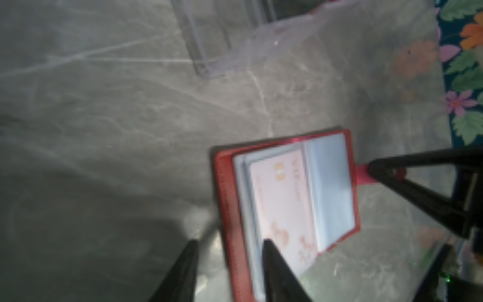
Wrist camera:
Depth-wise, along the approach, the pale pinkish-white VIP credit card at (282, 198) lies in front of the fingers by 4.1 cm.
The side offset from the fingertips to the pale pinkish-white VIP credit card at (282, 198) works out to 4.0 cm to the right.
